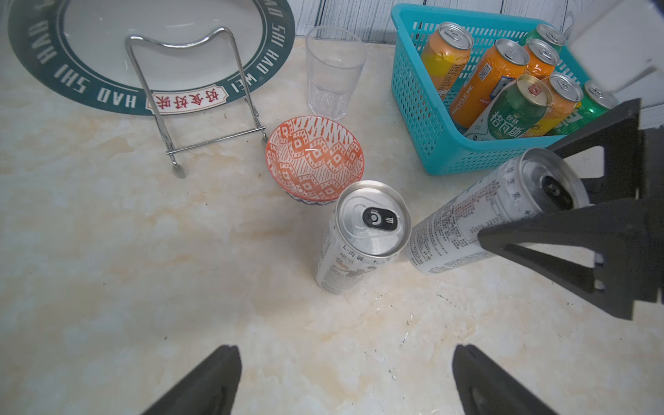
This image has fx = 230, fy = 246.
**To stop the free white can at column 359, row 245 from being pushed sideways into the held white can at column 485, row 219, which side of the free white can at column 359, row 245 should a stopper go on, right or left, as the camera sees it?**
Right

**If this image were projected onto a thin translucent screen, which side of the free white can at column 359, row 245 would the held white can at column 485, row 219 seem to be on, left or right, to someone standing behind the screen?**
Left

